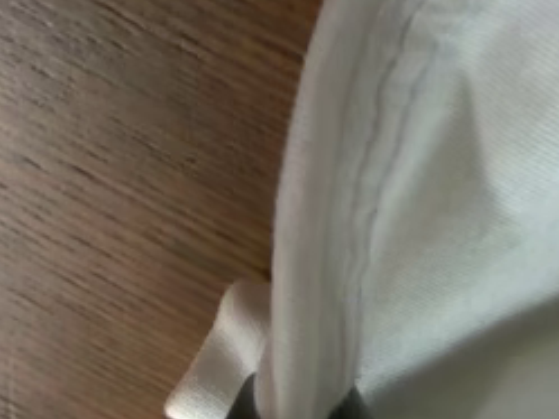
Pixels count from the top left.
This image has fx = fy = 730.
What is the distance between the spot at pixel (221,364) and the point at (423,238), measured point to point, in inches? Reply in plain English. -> I'd say 1.6 inches.
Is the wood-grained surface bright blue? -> No, it is brown.
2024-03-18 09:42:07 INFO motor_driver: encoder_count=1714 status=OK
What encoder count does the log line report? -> 1714
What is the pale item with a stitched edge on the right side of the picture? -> It is a piece of fabric with a sewn hem.
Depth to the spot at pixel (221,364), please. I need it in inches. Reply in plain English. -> Estimated at 4.6 inches.
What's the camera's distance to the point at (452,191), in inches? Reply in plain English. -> 3.7 inches from the camera.
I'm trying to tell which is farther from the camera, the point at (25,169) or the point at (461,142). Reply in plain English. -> Looks like the point at (25,169).
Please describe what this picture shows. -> The picture is a close view of a white cloth with a stitched edge lying on a brown wood-grained surface, with dark gripper tips partly visible at the bottom edge.
